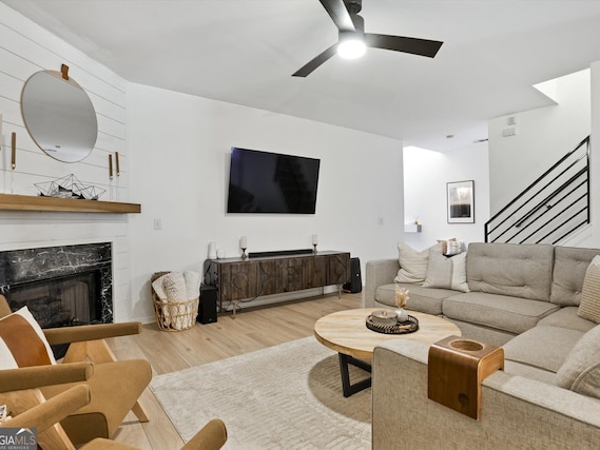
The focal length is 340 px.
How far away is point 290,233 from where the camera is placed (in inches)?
194

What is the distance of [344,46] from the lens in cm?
241

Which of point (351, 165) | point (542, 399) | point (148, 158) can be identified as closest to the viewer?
point (542, 399)

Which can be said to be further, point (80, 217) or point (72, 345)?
point (80, 217)

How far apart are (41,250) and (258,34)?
245cm

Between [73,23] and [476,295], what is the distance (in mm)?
3921

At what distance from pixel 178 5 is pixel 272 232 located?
2.88 m

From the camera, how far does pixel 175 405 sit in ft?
6.88

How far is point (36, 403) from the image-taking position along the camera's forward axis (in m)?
1.30

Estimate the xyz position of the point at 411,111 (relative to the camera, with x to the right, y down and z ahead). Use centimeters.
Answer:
(157, -160, 474)

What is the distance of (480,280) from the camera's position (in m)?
3.08

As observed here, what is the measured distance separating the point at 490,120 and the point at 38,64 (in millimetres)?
5573

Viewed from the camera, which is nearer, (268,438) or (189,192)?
(268,438)

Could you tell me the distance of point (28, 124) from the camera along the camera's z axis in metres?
2.62

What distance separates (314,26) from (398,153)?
4094mm

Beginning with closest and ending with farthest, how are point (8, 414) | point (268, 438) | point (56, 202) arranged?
point (8, 414) → point (268, 438) → point (56, 202)

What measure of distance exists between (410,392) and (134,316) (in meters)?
3.45

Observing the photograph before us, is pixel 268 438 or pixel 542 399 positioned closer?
pixel 542 399

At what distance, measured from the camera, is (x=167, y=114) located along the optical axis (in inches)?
156

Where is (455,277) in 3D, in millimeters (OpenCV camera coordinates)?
(1452, 494, 3154)

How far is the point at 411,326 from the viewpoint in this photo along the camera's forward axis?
2148 millimetres

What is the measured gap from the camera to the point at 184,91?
3.98 meters

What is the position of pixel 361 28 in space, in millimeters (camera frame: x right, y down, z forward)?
(422, -1346, 2328)
